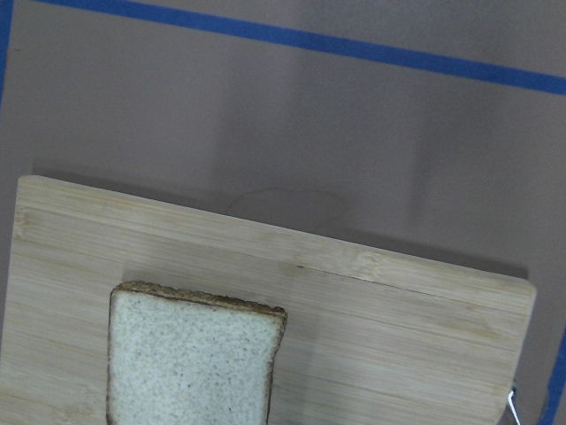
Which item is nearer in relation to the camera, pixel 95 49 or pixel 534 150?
pixel 534 150

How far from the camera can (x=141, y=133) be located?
270mm

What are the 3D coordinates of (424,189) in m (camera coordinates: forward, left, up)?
(0.252, -0.086, 0.014)

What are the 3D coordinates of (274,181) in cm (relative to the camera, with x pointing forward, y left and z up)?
(26.3, 0.6, 1.9)

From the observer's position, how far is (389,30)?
245 mm

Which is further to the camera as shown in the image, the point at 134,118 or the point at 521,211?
the point at 134,118

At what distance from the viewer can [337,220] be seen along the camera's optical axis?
26.0cm

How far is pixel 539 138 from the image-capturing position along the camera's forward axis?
0.24 meters

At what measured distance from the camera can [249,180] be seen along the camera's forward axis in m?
0.26

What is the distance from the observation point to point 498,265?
252 mm

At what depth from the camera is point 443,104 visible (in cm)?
24.6

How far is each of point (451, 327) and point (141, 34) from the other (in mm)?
265

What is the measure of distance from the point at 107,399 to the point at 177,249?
10.5 centimetres

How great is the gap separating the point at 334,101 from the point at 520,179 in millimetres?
121

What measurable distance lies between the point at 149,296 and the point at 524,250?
230mm

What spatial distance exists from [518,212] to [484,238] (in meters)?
0.03

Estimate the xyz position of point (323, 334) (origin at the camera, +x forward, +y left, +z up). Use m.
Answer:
(0.252, -0.024, -0.076)

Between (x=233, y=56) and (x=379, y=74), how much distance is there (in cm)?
9.2

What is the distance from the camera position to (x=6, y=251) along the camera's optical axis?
290mm

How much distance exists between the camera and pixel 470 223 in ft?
0.82
